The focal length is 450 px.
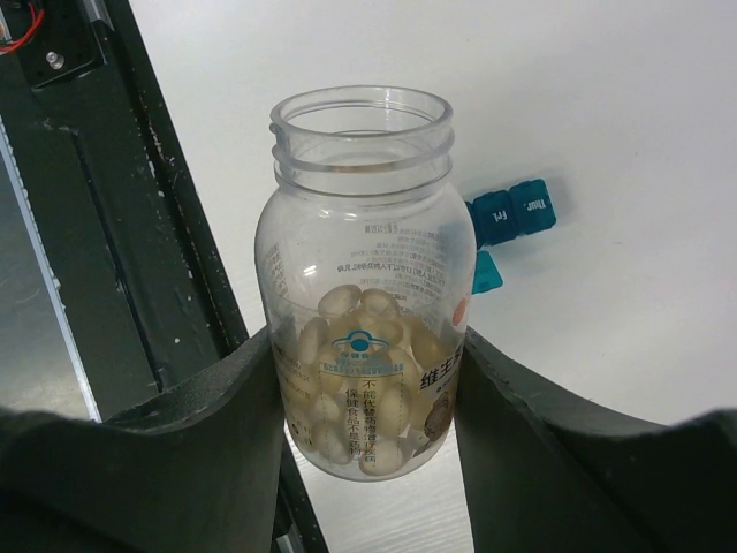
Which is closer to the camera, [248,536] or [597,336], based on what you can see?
[248,536]

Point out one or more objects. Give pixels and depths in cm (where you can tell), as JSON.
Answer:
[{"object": "black rail", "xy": [139, 230], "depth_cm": 39.7}, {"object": "clear plastic bottle", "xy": [363, 278]}, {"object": "teal containers", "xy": [515, 212], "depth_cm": 35.1}]

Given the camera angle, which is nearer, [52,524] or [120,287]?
[52,524]

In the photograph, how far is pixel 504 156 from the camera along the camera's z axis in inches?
14.81

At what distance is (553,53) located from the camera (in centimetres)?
37.7

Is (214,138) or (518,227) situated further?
(214,138)

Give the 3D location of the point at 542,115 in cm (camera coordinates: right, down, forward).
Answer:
(14.2, -13.7, 37.5)

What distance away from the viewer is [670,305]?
35.9cm

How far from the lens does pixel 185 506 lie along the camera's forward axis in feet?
0.22

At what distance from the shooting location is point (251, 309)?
15.26 inches

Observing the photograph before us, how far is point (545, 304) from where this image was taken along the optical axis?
0.37 m

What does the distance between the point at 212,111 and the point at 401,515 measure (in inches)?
15.14

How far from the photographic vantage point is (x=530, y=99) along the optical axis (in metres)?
0.38

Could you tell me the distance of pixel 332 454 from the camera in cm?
11.7

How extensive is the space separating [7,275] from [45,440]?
471mm

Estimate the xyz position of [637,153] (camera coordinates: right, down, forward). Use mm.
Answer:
(217, -103, 367)

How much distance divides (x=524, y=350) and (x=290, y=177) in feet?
1.05

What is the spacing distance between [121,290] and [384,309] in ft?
1.22
